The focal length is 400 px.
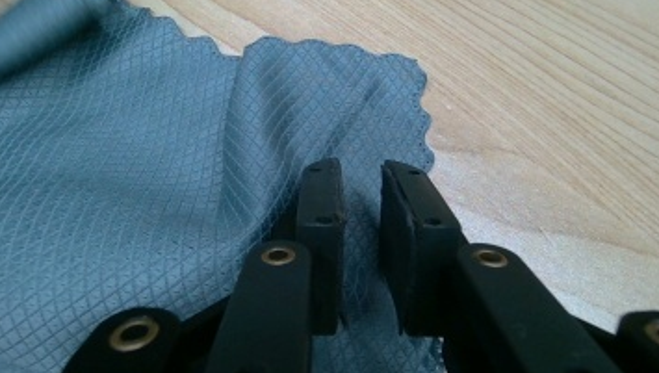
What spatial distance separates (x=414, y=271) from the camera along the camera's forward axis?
0.074m

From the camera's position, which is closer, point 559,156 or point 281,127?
point 281,127

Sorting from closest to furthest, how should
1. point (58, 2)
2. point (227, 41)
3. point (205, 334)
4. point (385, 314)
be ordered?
1. point (205, 334)
2. point (385, 314)
3. point (58, 2)
4. point (227, 41)

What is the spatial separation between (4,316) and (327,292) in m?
0.064

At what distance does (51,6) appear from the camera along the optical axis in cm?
11.0

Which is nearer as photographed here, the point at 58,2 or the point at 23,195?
the point at 23,195

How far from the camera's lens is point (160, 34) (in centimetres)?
11.5

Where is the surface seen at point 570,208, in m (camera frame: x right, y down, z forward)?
(0.071, 0.007, 0.119)

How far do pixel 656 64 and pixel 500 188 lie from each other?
0.081m

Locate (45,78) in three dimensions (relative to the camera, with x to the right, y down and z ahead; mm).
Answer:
(-74, -28, 104)

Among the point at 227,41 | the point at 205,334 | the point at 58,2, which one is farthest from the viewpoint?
the point at 227,41

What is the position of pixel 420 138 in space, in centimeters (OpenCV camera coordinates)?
(2.8, -1.5, 12.2)

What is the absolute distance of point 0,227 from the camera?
0.284 feet

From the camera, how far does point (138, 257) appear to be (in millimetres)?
83

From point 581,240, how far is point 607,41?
3.07 inches

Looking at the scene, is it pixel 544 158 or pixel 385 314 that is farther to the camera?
pixel 544 158

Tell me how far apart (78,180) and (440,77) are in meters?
0.109

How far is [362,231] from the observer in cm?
9.4

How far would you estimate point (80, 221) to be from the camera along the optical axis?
0.088 metres

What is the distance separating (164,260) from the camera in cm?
8.3

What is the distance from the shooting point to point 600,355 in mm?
49

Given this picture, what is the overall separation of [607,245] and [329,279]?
90 mm

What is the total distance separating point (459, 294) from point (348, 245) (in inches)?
1.22
